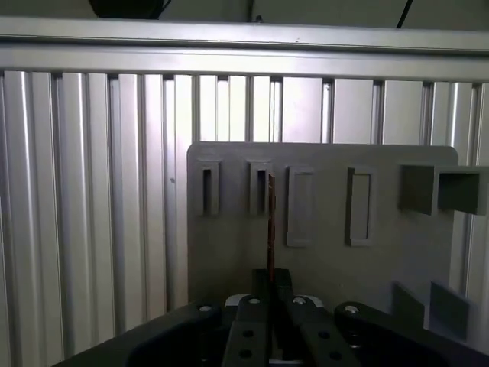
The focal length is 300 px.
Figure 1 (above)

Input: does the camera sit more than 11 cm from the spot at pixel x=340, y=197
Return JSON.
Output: {"result": true}
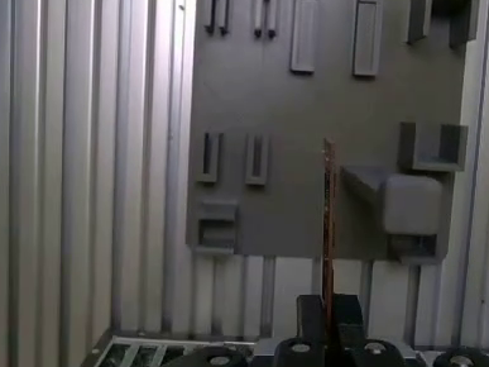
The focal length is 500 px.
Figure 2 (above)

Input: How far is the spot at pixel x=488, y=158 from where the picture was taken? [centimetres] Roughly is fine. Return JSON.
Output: {"result_cm": 38}
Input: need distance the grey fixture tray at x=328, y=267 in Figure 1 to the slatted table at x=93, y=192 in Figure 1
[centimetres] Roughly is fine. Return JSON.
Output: {"result_cm": 19}
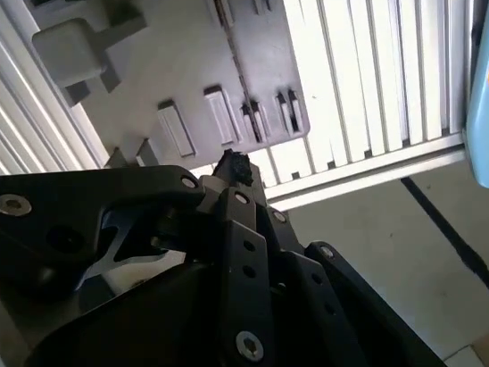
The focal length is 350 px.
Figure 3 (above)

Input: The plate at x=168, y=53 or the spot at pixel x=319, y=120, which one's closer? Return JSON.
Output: {"result": "plate at x=168, y=53"}
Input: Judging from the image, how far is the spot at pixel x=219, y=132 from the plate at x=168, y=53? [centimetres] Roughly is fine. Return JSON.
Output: {"result_cm": 9}
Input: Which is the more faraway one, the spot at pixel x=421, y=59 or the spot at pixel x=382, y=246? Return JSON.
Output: {"result": "spot at pixel x=382, y=246"}
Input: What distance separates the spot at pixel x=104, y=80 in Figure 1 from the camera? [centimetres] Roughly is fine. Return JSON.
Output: {"result_cm": 22}
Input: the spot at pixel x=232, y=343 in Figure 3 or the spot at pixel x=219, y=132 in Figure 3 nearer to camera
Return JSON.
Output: {"result": "spot at pixel x=232, y=343 in Figure 3"}
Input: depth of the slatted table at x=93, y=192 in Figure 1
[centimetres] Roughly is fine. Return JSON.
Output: {"result_cm": 22}
